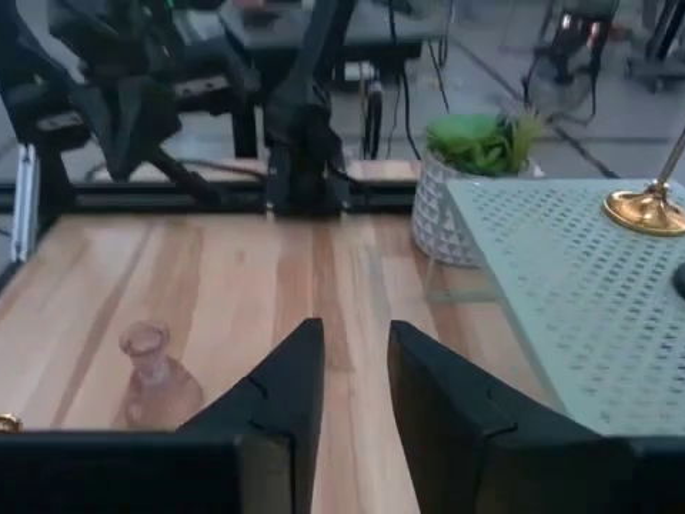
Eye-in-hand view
Question: Give me the range from the camera to the gold holder near (x=655, y=200).
A: 40.3 centimeters
B: 74.4 centimeters
Answer: A

Question: Distance of the pale green perforated stand near (x=570, y=291) from the lens?
A: 65.1 centimeters
B: 32.6 centimeters
C: 16.3 centimeters
D: 8.2 centimeters
Answer: B

Question: What depth does the camera see the pink holder near (x=153, y=374) at?
A: 37.7 centimeters
B: 58.6 centimeters
Answer: A

Question: How much distance separates the camera from point (x=652, y=27)?
A: 1789.0 centimeters
B: 874.8 centimeters
C: 3658.6 centimeters
D: 427.8 centimeters
Answer: D

Question: Need the farther of point (x=682, y=42) and the wooden table near (x=213, y=286) from the camera.
A: point (x=682, y=42)
B: the wooden table near (x=213, y=286)
Answer: A

Question: Length of the straight line joining the pink holder near (x=153, y=374) and the wooden table near (x=213, y=286)?
A: 30.8 centimeters
B: 17.4 centimeters
Answer: B

